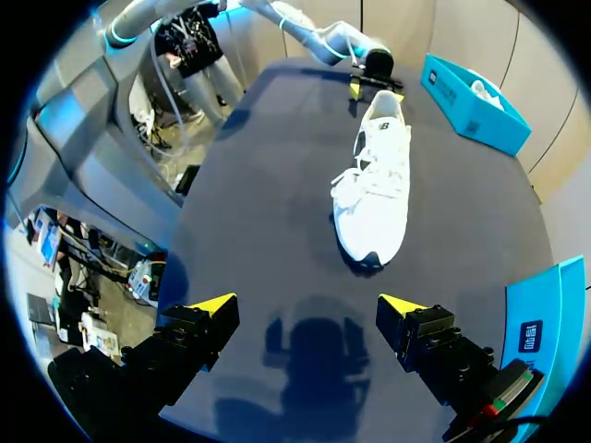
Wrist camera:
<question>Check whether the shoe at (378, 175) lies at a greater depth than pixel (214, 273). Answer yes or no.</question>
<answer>no</answer>
